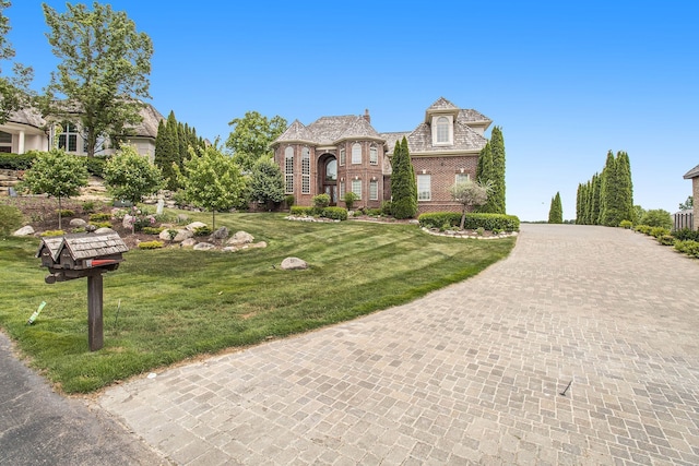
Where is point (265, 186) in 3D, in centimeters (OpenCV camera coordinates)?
(-741, -416, 2909)

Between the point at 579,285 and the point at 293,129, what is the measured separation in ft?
90.4

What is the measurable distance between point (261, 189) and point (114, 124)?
13.1 meters

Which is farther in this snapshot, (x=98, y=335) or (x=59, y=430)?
(x=98, y=335)

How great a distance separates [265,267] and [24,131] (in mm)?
31267

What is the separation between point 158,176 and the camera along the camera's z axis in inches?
665

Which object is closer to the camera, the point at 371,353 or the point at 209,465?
the point at 209,465

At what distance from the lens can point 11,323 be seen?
18.9 ft

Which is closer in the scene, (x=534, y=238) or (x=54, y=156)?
(x=54, y=156)

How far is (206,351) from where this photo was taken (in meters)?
5.01

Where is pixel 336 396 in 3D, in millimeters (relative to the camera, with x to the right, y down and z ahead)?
(-149, 1942, 3889)

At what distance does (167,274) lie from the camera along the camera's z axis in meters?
10.1

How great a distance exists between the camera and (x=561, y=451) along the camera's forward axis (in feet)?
10.1

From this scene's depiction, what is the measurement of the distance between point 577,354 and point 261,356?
501 centimetres

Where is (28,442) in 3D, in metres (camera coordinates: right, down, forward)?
(-2.95, 1.93, 3.02)

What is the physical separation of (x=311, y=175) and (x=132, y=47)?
17.6 metres

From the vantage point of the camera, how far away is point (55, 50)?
25.1 m

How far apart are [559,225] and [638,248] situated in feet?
49.9

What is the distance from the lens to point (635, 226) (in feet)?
81.3

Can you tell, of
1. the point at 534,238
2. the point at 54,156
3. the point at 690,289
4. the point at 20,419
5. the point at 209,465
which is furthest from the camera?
the point at 534,238

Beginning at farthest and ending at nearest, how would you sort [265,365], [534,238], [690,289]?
[534,238] → [690,289] → [265,365]

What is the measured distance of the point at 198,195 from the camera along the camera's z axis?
51.4ft

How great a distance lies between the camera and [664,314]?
23.5ft
